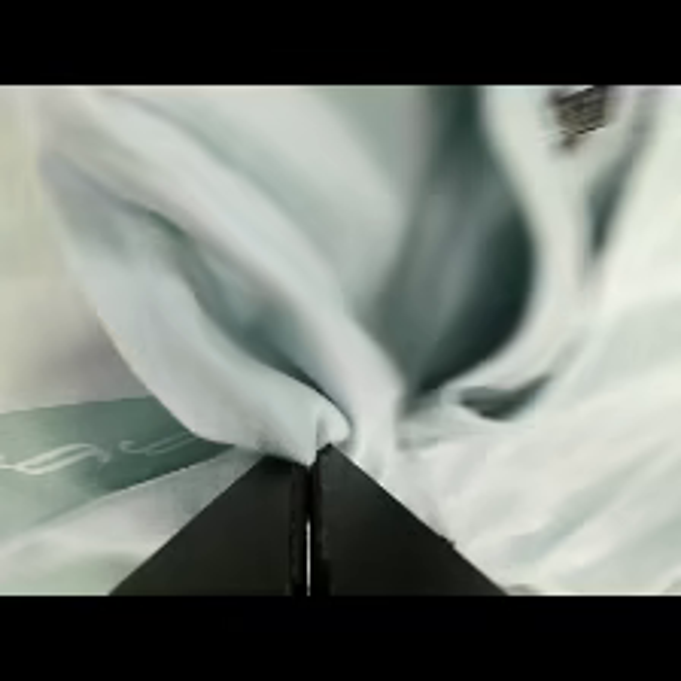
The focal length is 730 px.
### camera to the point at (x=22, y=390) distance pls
Maybe 0.196 m.

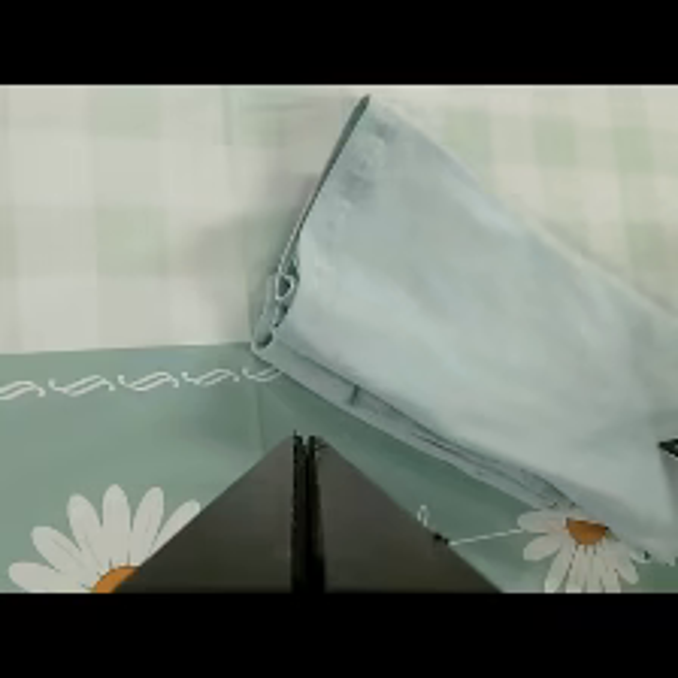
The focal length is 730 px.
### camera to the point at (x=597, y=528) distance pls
Maybe 0.497 m.

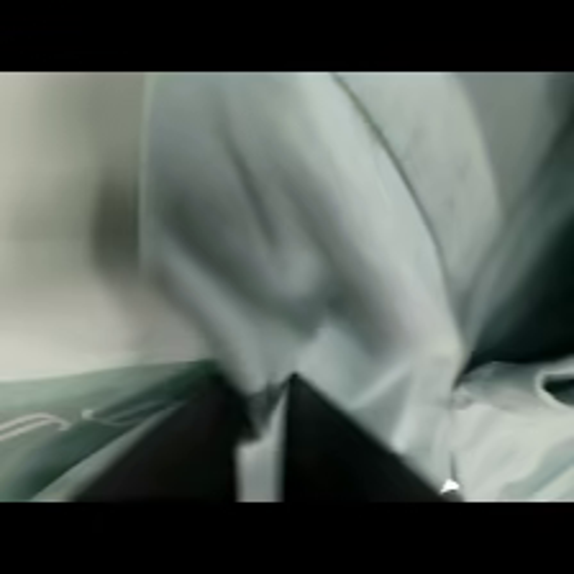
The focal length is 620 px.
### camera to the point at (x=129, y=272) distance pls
Maybe 0.138 m.

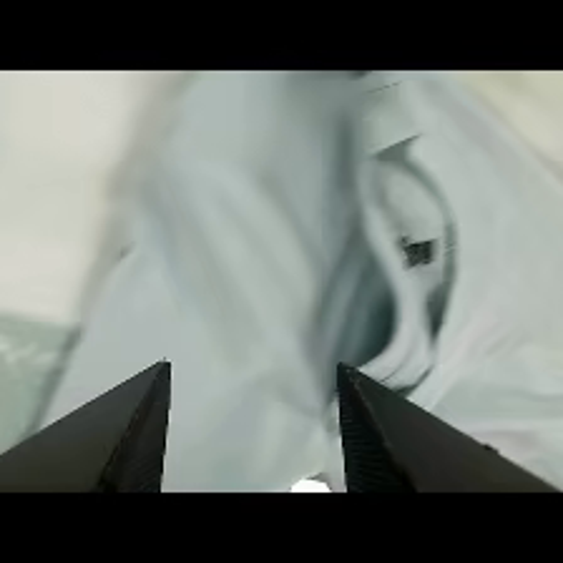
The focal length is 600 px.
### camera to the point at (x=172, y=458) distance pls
Maybe 0.327 m.

